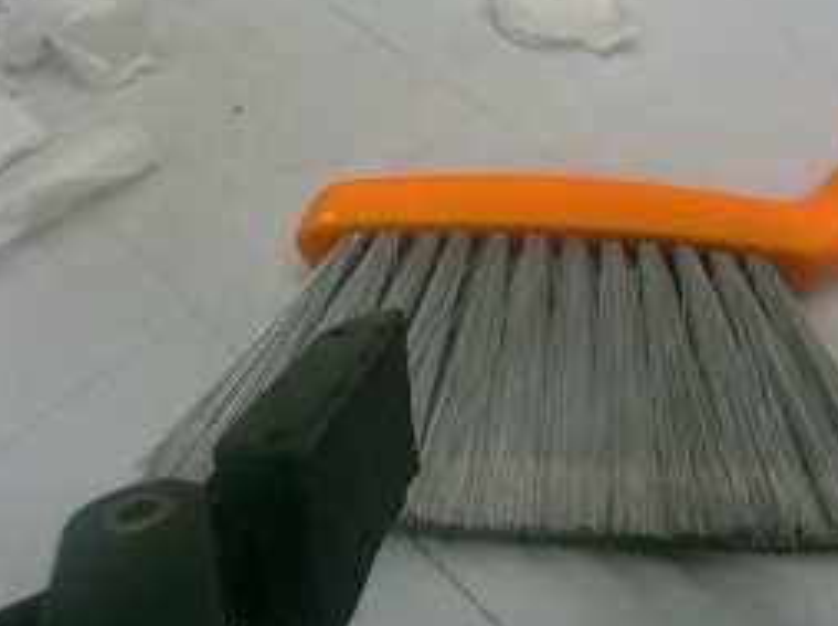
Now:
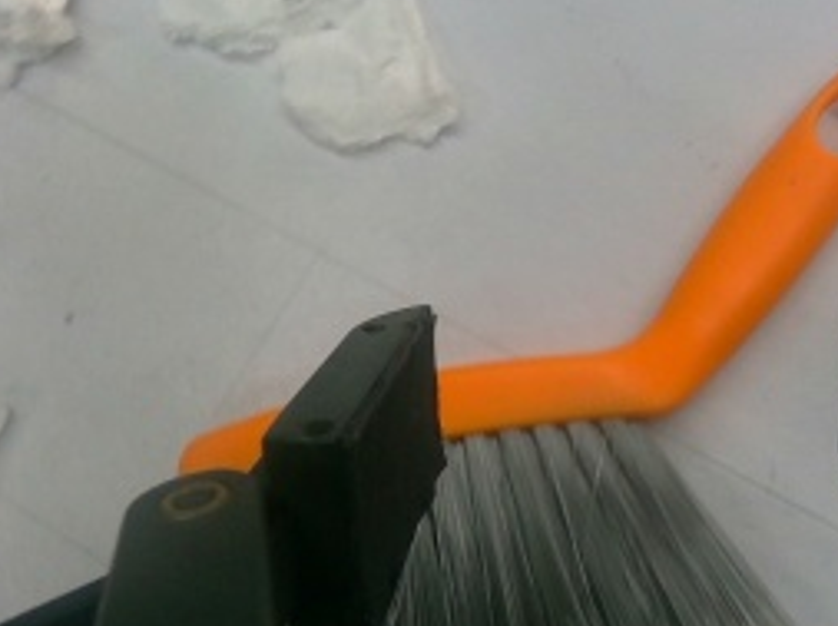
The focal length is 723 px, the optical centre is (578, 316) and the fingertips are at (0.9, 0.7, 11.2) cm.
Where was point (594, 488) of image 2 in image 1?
[729, 313]
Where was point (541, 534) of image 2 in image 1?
[665, 340]
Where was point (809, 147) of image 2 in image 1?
out of view
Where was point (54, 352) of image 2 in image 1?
[213, 130]
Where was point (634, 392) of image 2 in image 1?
[794, 233]
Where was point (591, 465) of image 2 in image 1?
[728, 293]
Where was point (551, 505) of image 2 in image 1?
[679, 320]
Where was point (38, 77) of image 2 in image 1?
out of view
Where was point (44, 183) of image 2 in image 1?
[254, 17]
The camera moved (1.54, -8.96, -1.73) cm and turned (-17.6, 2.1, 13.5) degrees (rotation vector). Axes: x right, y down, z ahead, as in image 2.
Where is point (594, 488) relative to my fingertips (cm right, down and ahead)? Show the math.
Same point in image 1: (729, 313)
Lens distortion: small
With the camera's turn undone = (729, 313) rotated by (17.6, -2.1, -13.5) degrees = (677, 51)
Shift in y = 51 - 488 = -437 px
Pixels from centre = 51 - 316 = -265 px
Depth = (focal length · move down - pixels from centre · move ahead) / shift = (723 · (-8.96) - (-265) · (-1.73)) / (-437) = (-6478.08 - 458.45) / (-437) = -6936.53 / (-437) = 15.9 cm
Right of the camera = (x - centre x) · depth / focal length = (594 - 578) · 15.9 / 723 = 0.4 cm
Down from the camera = (y - centre y) · depth / focal length = (488 - 316) · 15.9 / 723 = 3.8 cm
From the fingertips = (right, down, depth) - fingertips = (0.4, 3.8, 15.9) - (0.9, 0.7, 11.2) = (-0.5, 3.1, 4.7) cm
Between the fingers? no
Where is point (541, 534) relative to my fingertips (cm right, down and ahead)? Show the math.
Same point in image 1: (665, 340)
Lens distortion: small
With the camera's turn undone = (665, 340) rotated by (17.6, -2.1, -13.5) degrees = (618, 96)
Shift in y = 96 - 534 = -438 px
Pixels from centre = 96 - 316 = -220 px
Depth = (focal length · move down - pixels from centre · move ahead) / shift = (723 · (-8.96) - (-220) · (-1.73)) / (-438) = (-6478.08 - 380.6) / (-438) = -6858.68 / (-438) = 15.7 cm
Right of the camera = (x - centre x) · depth / focal length = (541 - 578) · 15.7 / 723 = -0.8 cm
Down from the camera = (y - centre y) · depth / focal length = (534 - 316) · 15.7 / 723 = 4.7 cm
From the fingertips = (right, down, depth) - fingertips = (-0.8, 4.7, 15.7) - (0.9, 0.7, 11.2) = (-1.7, 4.0, 4.5) cm
Between the fingers? no
